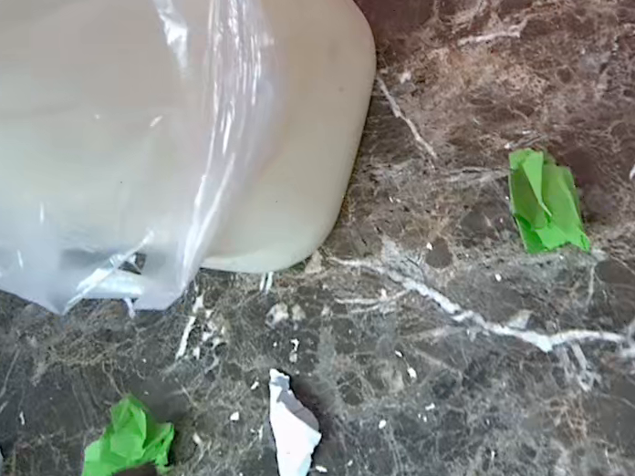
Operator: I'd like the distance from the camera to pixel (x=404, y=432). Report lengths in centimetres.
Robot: It's 33.4 centimetres away.
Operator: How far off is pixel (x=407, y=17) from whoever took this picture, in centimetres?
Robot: Around 40.3 centimetres.
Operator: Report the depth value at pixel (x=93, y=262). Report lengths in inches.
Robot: The depth is 10.9 inches.
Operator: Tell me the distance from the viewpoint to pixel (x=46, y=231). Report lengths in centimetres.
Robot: Around 25.7 centimetres.
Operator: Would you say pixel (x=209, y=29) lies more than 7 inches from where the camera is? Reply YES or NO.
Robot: YES.
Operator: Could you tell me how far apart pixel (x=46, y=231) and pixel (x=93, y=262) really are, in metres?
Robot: ~0.026 metres
